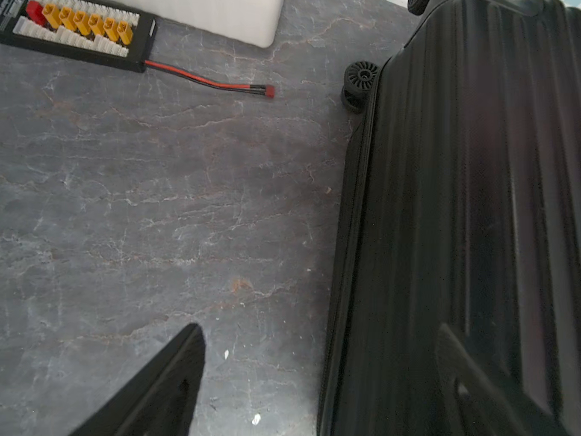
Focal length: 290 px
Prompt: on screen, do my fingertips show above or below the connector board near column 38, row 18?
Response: The fingertips appear below the connector board near column 38, row 18 in the picture.

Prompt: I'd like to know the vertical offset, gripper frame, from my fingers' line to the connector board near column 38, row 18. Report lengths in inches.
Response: Estimate: 3.6 inches up.

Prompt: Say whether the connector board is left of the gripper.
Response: Yes

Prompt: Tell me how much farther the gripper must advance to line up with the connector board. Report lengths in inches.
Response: Looks like 10.8 inches.

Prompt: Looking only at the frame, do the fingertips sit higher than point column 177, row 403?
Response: Yes.

